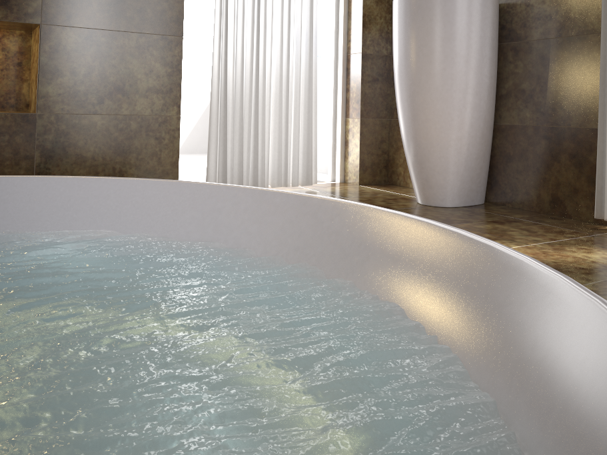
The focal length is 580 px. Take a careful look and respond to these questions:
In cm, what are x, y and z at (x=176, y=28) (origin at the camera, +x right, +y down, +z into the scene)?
(-57, -87, 245)

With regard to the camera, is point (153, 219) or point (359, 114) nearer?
point (153, 219)

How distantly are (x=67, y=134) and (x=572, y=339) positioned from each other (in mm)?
2149

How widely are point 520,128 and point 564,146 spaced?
0.22 meters

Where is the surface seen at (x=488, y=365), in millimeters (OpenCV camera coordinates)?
(221, 158, 745)

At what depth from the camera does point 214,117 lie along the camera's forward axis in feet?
8.40

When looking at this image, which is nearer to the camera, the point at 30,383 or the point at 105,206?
the point at 30,383

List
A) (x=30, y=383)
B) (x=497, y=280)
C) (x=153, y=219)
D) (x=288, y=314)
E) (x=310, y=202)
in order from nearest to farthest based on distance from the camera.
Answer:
(x=30, y=383) → (x=497, y=280) → (x=288, y=314) → (x=310, y=202) → (x=153, y=219)

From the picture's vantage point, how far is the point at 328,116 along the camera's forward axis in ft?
10.6

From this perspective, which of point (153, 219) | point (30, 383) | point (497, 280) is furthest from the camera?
point (153, 219)

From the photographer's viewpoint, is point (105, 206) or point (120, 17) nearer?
point (105, 206)

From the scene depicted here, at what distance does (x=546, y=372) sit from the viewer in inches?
25.1

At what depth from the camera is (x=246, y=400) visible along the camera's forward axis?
690 millimetres

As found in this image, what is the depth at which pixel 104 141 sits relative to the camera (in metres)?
2.40

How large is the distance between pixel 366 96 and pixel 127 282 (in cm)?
221

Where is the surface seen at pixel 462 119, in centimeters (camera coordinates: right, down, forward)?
(65, -43, 232)

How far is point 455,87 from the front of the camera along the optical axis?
227 centimetres

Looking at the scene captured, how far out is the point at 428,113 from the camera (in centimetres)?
234

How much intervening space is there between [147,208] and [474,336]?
0.91 metres

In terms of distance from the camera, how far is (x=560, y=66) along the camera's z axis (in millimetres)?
2219

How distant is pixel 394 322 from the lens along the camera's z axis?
94 centimetres

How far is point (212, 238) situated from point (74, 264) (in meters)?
0.32

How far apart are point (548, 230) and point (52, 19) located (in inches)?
80.3
